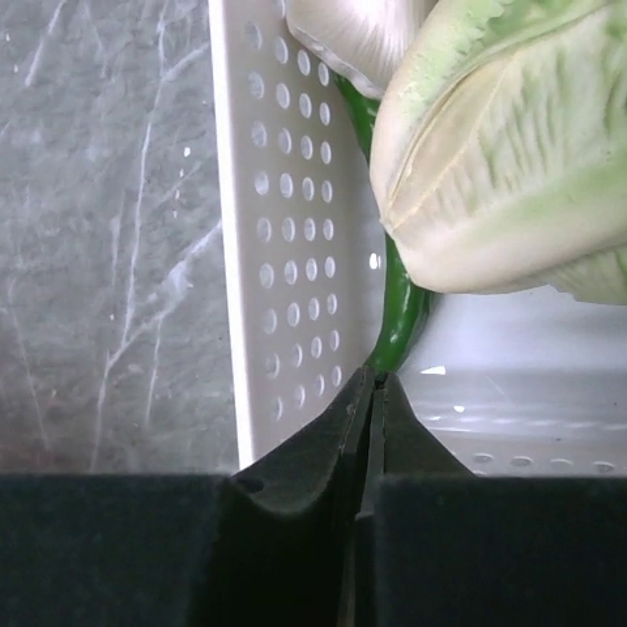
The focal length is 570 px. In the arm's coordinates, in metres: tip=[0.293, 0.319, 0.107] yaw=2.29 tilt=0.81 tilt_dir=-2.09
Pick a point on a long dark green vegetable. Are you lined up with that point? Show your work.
Long dark green vegetable: pixel (408, 301)
Going straight down, the gripper lands at: (455, 331)
Gap right in the picture ≈ -0.018 m
Gap up in the picture ≈ 0.013 m
Picture right, in the arm's axes = (cos(yaw), sin(yaw)) = (cos(2.29), sin(2.29)) = (-0.659, 0.752)
Picture up, in the arm's axes = (-sin(yaw), cos(yaw)) = (-0.752, -0.659)
Move = gap right × picture right + gap up × picture up = -0.018 × (-0.659, 0.752) + 0.013 × (-0.752, -0.659) = (0.002, -0.022) m
Target = tip + move = (0.293, 0.319) + (0.002, -0.022) = (0.295, 0.297) m
Distance to move = √(0.002² + (-0.022)²) = 0.022 m
Lined up (within 0.02 m)? 0.022 ≥ 0.02, so no
